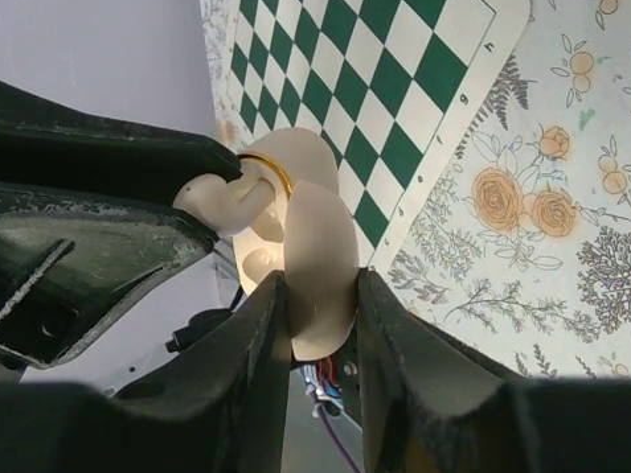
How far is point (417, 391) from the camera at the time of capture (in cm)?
7.2

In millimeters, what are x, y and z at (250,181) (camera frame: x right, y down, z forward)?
(-16, -14, 142)

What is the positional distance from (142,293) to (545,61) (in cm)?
24.0

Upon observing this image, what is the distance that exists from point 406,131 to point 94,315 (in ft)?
0.936

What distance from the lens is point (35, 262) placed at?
0.494 feet

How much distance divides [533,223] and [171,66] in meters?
0.590

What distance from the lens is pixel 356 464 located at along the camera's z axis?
0.615m

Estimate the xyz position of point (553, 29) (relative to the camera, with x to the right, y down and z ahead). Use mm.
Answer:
(121, -105, 282)

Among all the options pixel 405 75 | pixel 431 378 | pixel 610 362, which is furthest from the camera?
pixel 405 75

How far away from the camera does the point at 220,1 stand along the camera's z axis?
624 millimetres

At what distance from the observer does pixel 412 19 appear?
0.368m

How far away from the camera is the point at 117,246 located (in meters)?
0.140

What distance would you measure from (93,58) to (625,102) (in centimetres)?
64.5

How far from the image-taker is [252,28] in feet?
1.870

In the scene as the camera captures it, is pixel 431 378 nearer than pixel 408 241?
Yes

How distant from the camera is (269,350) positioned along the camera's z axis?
10.8cm

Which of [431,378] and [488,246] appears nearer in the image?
[431,378]

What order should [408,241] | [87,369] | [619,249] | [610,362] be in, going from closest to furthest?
[619,249] < [610,362] < [408,241] < [87,369]

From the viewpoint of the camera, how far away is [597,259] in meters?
0.296

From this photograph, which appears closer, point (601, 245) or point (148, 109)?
point (601, 245)

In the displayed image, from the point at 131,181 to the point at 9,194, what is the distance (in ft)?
0.096

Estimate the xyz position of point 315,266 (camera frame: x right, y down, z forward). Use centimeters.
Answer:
(0.0, 0.7, 13.2)

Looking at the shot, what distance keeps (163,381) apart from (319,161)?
84mm
